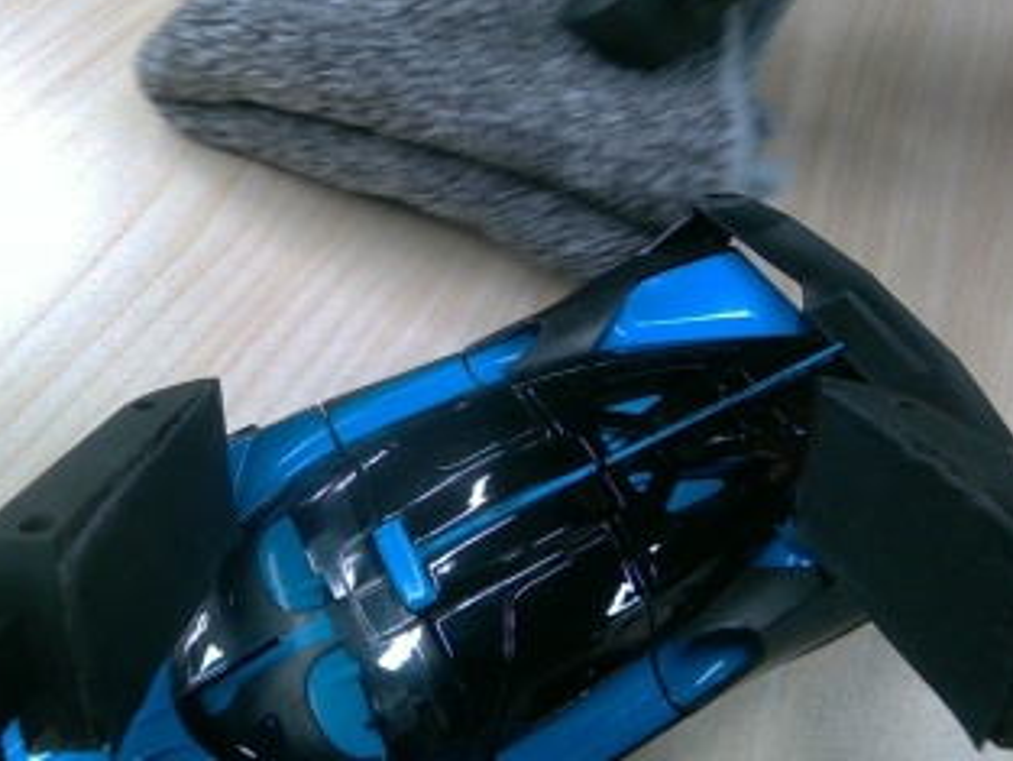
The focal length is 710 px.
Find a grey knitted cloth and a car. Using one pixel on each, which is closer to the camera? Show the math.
Grey knitted cloth: pixel (419, 92), depth: about 13.5 cm
Car: pixel (519, 571), depth: about 8.7 cm
Depths: 8.7 < 13.5
Answer: car
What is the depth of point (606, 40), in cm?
13.1
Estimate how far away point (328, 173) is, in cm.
15.7
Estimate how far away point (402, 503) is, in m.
0.092
